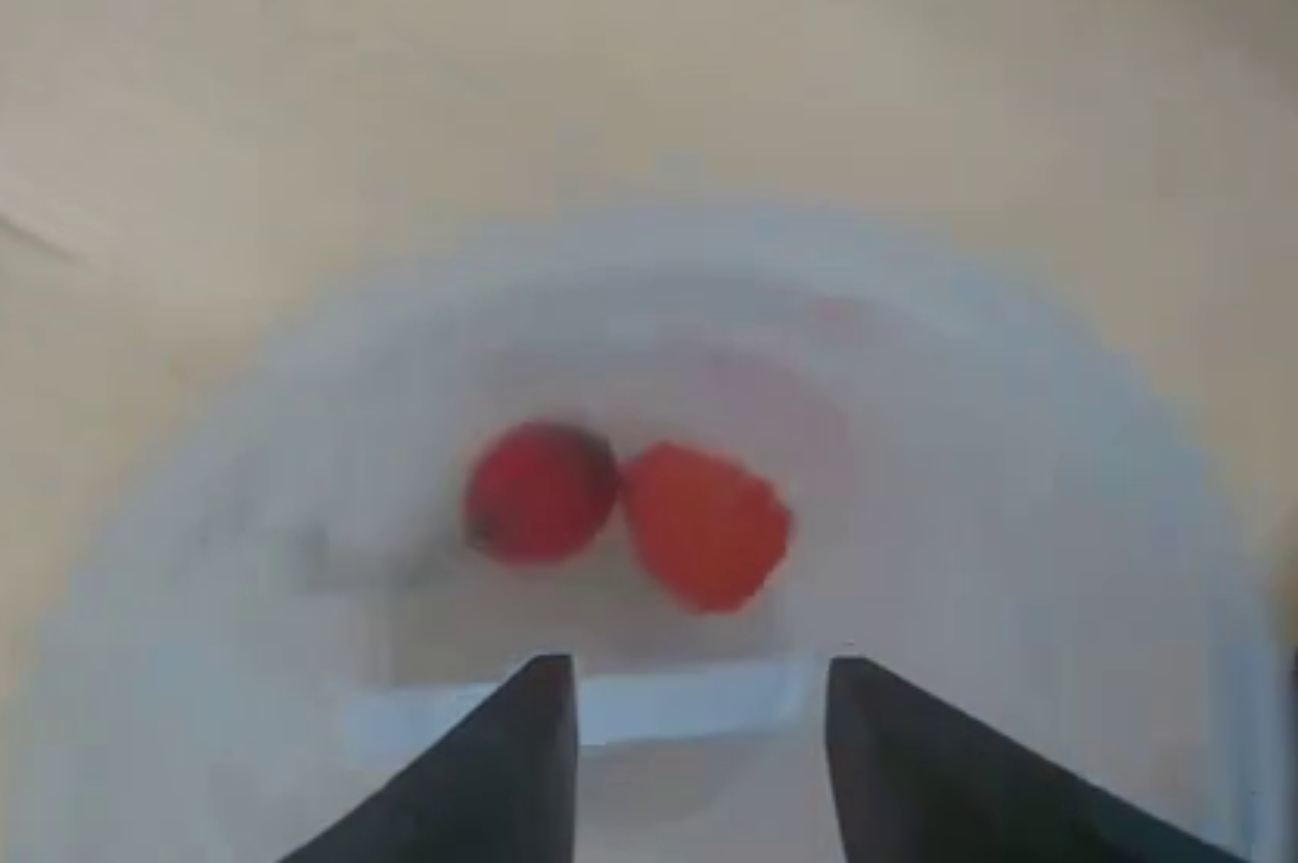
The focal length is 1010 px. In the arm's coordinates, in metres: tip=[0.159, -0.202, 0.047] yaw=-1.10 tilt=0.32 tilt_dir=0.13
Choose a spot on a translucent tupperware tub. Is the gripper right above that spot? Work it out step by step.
Translucent tupperware tub: at (284, 625)
Where the gripper would land: (633, 650)
Offset right in the picture ≈ -0.055 m
Offset up in the picture ≈ 0.004 m
Picture right, in the arm's axes = (cos(yaw), sin(yaw)) = (cos(-1.10), sin(-1.10)) = (0.454, -0.891)
Picture up, in the arm's axes = (-sin(yaw), cos(yaw)) = (0.891, 0.454)
Move = offset right × picture right + offset up × picture up = -0.055 × (0.454, -0.891) + 0.004 × (0.891, 0.454) = (-0.021, 0.051) m
Target = tip + move = (0.159, -0.202) + (-0.021, 0.051) = (0.138, -0.151) m
Length of the move = √((-0.021)² + 0.051²) = 0.055 m
Lined up (within 0.02 m)? 0.055 ≥ 0.02, so no
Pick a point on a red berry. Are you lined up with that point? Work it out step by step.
Red berry: at (538, 495)
Where the gripper would land: (633, 650)
Offset right in the picture ≈ -0.015 m
Offset up in the picture ≈ 0.025 m
Picture right, in the arm's axes = (cos(yaw), sin(yaw)) = (cos(-1.10), sin(-1.10)) = (0.454, -0.891)
Picture up, in the arm's axes = (-sin(yaw), cos(yaw)) = (0.891, 0.454)
Move = offset right × picture right + offset up × picture up = -0.015 × (0.454, -0.891) + 0.025 × (0.891, 0.454) = (0.015, 0.025) m
Target = tip + move = (0.159, -0.202) + (0.015, 0.025) = (0.174, -0.177) m
Length of the move = √(0.015² + 0.025²) = 0.029 m
Lined up (within 0.02 m)? 0.029 ≥ 0.02, so no
